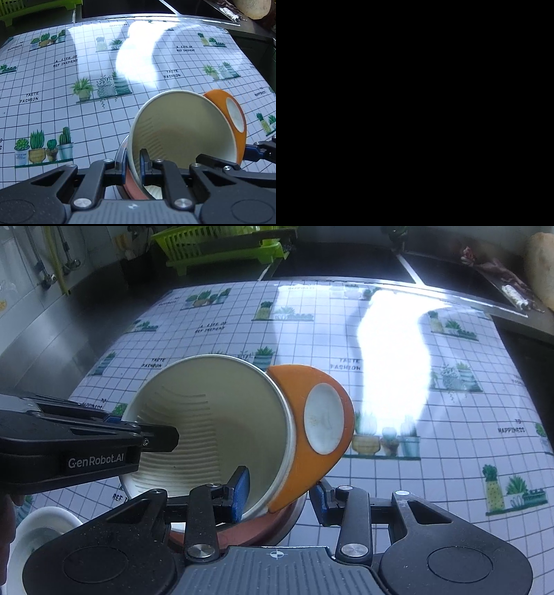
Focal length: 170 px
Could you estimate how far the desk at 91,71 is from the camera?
330 millimeters
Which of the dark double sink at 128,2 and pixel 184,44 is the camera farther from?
the dark double sink at 128,2
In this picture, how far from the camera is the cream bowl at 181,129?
177 millimeters
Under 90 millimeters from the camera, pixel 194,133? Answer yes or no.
no
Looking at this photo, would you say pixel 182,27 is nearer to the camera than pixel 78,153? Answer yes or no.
no
